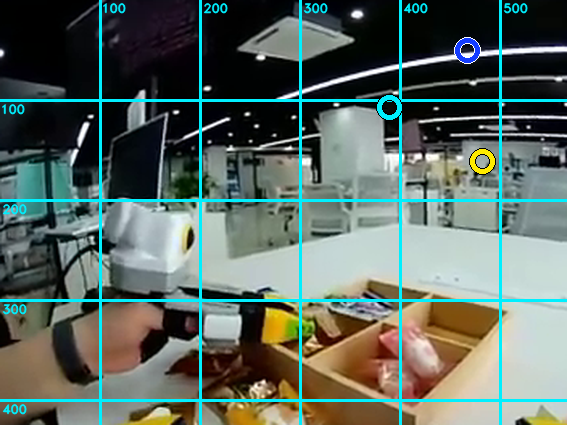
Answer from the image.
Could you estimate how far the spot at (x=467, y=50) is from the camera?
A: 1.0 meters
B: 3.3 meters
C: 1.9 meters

B: 3.3 meters

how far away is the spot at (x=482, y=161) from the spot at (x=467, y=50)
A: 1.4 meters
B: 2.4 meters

B: 2.4 meters

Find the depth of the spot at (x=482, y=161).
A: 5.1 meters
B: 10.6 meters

A: 5.1 meters

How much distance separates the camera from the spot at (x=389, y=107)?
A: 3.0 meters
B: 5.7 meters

B: 5.7 meters

